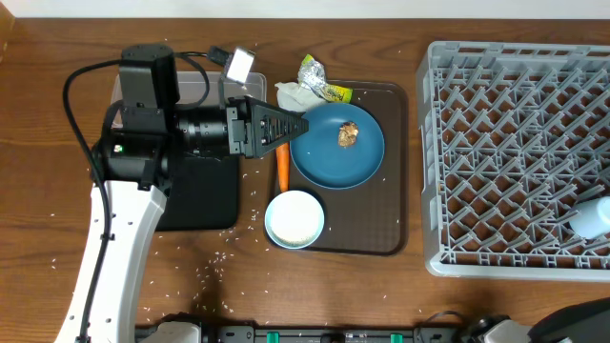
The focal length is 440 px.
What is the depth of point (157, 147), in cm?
46.2
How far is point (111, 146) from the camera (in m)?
0.463
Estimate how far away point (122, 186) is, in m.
0.447
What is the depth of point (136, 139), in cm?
47.0
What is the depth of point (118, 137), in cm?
47.2
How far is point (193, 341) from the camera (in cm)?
65.9
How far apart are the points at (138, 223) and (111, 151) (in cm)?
8.5
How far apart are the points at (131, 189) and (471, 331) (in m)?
0.588
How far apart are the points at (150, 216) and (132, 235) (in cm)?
3.1
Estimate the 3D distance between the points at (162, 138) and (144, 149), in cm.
2.3
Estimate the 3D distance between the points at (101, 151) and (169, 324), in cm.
33.7
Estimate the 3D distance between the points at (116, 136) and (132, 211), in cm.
9.1
